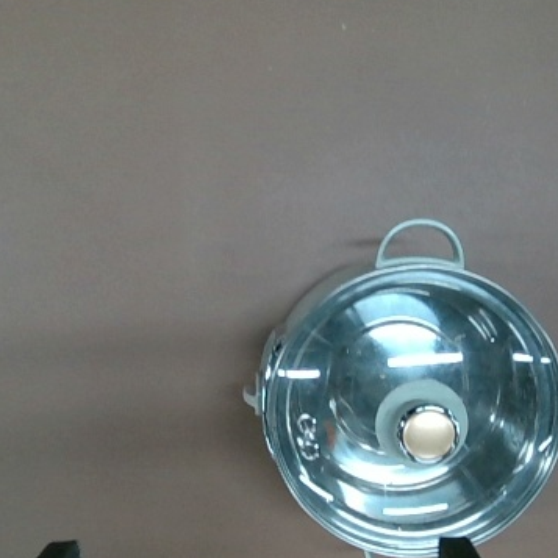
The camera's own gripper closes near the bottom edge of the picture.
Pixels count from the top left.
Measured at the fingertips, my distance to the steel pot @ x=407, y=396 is twelve inches.
